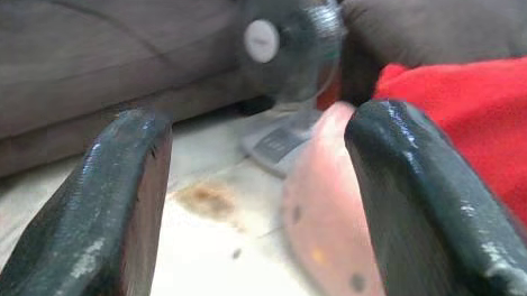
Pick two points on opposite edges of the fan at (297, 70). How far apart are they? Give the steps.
Physical size ≈ 23.9 cm
Edge pixels: (242, 68), (335, 73)
Apparent size = √((335 - 242)² + (73 - 68)²) = 93 px
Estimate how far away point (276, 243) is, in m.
1.061
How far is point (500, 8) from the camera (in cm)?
91.4
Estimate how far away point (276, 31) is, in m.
1.052
